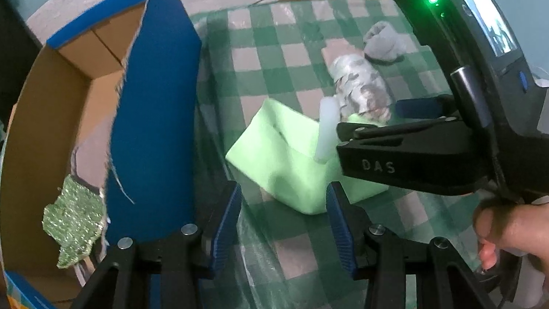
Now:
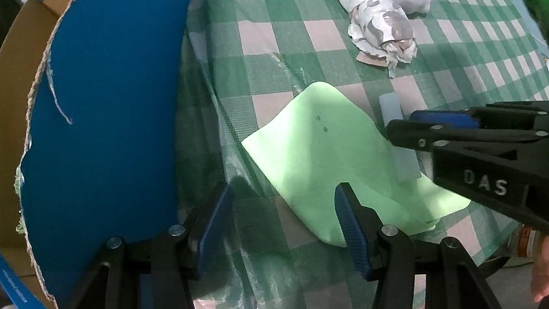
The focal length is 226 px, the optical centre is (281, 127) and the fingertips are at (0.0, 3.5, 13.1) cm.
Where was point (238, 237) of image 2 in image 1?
[246, 271]
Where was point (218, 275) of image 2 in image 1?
[230, 301]
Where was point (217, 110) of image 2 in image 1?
[227, 176]
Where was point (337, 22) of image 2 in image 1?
[324, 90]
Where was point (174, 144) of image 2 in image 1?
[193, 202]
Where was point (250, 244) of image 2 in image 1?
[256, 277]
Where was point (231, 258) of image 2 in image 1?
[241, 287]
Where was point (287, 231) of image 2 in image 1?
[285, 268]
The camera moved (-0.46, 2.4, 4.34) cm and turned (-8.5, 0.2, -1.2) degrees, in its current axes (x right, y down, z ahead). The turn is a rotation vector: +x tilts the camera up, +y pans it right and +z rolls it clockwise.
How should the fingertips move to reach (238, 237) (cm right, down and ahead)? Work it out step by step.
In image 1: (246, 271)
Lens distortion: too large to triangulate
Estimated depth ≈ 12.8 cm
Right of the camera ≈ -2.7 cm
Down from the camera ≈ 6.9 cm
Offset = (right, down, depth) − fingertips = (-2.7, 6.9, 12.8) − (0.0, 3.5, 13.1) = (-2.7, 3.4, -0.3) cm
Is that point where the fingertips would close? no
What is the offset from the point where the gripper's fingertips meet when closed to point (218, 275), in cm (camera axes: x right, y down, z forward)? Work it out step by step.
In image 1: (230, 301)
Lens distortion: too large to triangulate
Estimated depth ≈ 12.2 cm
Right of the camera ≈ -4.2 cm
Down from the camera ≈ 9.8 cm
Offset = (right, down, depth) − fingertips = (-4.2, 9.8, 12.2) − (0.0, 3.5, 13.1) = (-4.2, 6.3, -0.9) cm
Is that point where the fingertips would close? no
